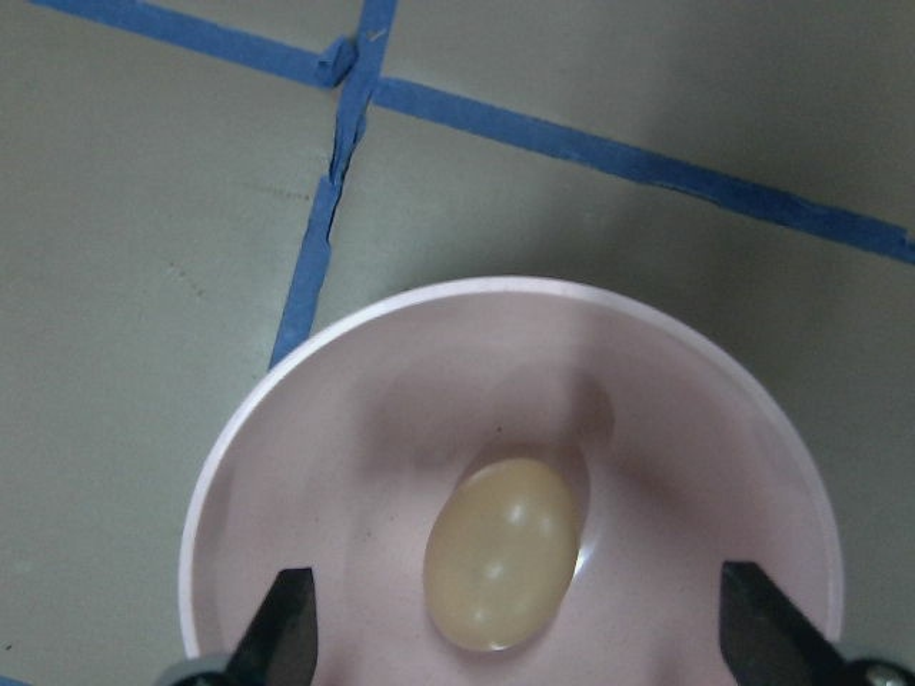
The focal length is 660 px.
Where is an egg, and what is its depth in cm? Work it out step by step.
Location: (503, 539)
Edge pixels: (501, 460), (501, 648)
Size in pixels = 648 - 460 = 188 px
Actual size ≈ 5.1 cm
Distance = focal length × actual size / size in pixels = 660 × 5.1 / 188 = 17.9 cm
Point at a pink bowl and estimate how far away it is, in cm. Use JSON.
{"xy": [332, 472], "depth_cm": 19.7}
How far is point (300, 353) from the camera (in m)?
0.143
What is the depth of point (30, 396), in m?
0.221
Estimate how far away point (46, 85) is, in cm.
20.7
